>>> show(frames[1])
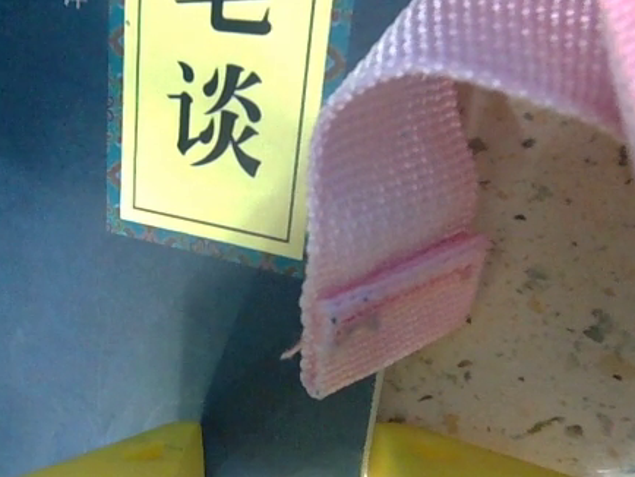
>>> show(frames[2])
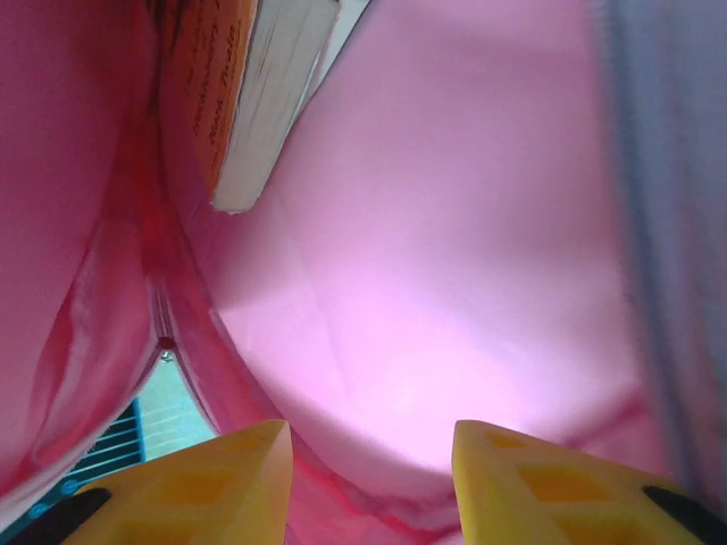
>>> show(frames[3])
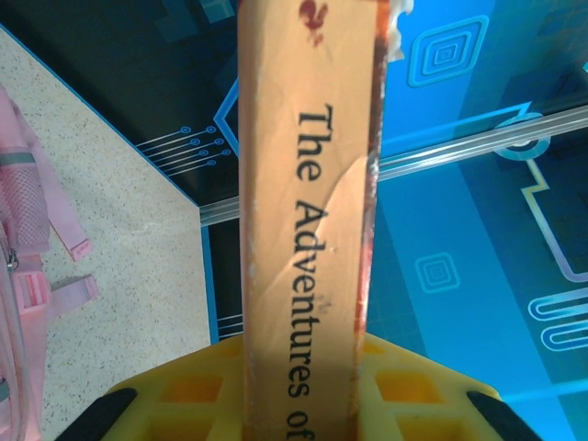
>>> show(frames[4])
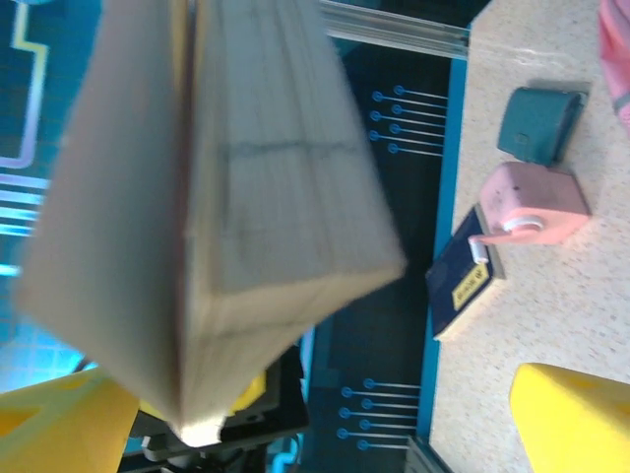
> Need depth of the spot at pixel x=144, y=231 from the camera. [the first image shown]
The spot at pixel x=144, y=231 sits about 8.5 cm away.
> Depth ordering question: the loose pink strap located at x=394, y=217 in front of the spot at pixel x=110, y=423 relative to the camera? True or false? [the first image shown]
true
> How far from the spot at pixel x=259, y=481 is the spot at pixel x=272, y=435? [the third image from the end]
1.3 cm
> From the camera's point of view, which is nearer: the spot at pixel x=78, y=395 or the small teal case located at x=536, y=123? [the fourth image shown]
That would be the spot at pixel x=78, y=395.
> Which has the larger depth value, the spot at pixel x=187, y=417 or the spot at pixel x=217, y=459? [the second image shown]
The more distant is the spot at pixel x=187, y=417.
